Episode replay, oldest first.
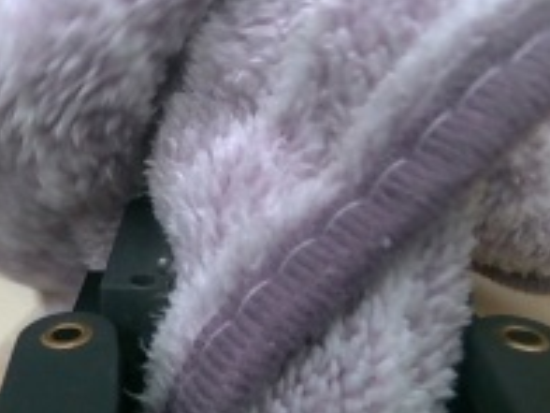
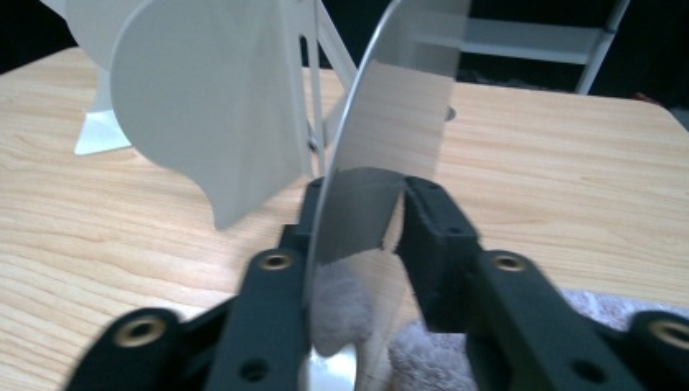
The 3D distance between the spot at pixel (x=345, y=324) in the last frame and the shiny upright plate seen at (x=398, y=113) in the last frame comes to 5.5 cm.
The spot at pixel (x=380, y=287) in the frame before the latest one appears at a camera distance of 7.1 cm.
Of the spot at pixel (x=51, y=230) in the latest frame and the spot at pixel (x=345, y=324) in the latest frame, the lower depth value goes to the spot at pixel (x=345, y=324) in the latest frame.
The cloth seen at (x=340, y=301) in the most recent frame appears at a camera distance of 8.6 cm.
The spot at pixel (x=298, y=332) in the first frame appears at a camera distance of 6.8 cm.
